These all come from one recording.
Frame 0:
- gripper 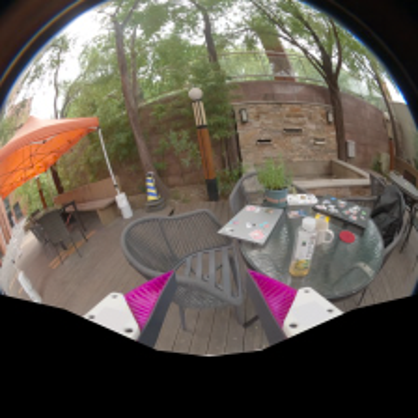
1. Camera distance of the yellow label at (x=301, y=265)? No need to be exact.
around 0.4 meters
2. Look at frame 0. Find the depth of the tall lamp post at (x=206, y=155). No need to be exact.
around 2.6 meters
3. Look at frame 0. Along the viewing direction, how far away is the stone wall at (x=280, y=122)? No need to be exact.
around 3.0 meters
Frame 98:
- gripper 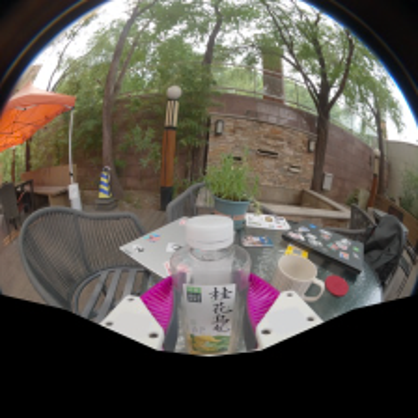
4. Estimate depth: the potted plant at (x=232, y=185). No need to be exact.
around 0.6 meters
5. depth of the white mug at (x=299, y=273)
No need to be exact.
around 0.3 meters
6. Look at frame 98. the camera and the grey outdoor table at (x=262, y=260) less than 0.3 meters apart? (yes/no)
no
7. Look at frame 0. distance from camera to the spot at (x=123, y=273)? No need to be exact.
around 1.5 meters
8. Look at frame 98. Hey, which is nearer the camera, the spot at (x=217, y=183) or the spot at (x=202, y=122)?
the spot at (x=217, y=183)
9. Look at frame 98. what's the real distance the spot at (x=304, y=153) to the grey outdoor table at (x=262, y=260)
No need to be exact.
around 3.7 meters
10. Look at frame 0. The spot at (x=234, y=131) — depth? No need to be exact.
around 3.2 meters
